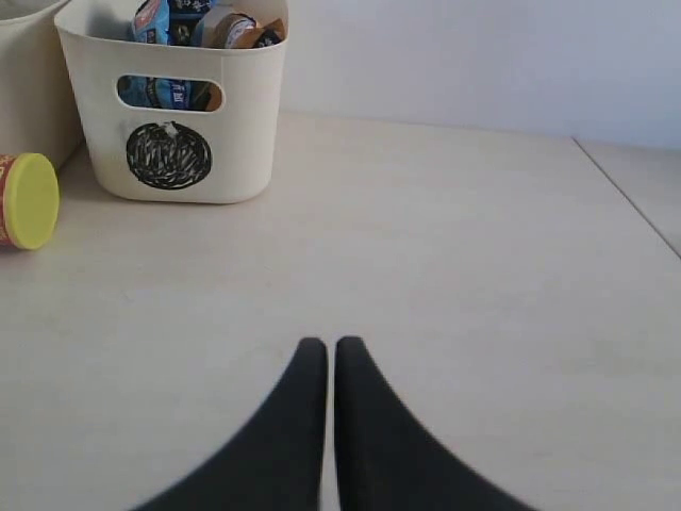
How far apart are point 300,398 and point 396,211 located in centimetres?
42.8

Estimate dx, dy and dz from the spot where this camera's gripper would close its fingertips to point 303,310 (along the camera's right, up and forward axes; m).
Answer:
(-0.025, -0.024, 0.262)

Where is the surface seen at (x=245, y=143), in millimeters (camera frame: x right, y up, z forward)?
(-79, 76, 445)

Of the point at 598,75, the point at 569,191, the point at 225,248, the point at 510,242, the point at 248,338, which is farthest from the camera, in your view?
the point at 598,75

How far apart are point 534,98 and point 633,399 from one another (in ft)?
1.412

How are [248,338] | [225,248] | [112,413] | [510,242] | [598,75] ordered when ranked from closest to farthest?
[112,413] → [248,338] → [225,248] → [510,242] → [598,75]

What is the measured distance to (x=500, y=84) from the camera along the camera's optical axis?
65.8cm

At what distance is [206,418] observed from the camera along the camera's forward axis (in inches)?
11.88

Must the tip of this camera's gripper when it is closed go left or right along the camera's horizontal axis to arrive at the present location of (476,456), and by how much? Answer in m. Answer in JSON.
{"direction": "right", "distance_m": 0.079}

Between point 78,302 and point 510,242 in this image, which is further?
point 510,242

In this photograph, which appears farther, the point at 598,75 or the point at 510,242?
the point at 598,75

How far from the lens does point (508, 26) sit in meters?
0.614

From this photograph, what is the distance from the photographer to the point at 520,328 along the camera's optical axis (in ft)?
1.288

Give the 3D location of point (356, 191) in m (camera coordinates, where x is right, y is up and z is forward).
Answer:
(0.019, 0.043, 0.533)

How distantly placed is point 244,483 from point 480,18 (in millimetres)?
636

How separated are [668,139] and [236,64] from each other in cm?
60.7

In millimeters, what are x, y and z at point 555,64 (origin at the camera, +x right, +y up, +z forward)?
(265, 205, 643)

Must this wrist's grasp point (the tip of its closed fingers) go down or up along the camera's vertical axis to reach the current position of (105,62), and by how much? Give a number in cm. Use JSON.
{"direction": "up", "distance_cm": 15.6}

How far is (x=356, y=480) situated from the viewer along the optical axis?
0.066m

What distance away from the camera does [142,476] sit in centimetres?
27.1

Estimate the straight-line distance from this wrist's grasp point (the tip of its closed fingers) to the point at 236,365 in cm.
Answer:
23.0

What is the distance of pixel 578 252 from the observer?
48.3 centimetres

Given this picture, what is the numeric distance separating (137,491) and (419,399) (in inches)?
6.54

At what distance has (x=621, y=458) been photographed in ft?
1.023

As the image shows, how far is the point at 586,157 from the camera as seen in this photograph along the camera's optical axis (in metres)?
0.664

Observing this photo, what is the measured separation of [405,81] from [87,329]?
46.9 cm
